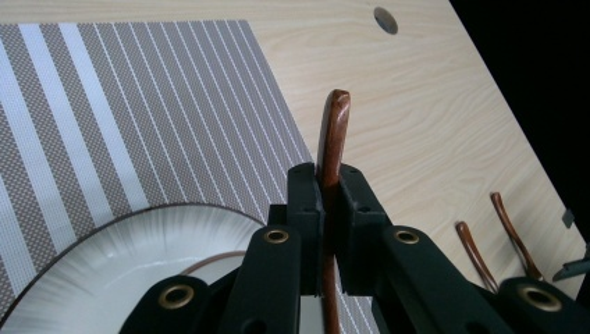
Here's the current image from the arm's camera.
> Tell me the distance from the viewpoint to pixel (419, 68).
about 458 mm
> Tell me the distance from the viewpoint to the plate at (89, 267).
about 171 mm
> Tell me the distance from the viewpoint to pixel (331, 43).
about 373 mm
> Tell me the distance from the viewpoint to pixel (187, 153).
about 238 mm
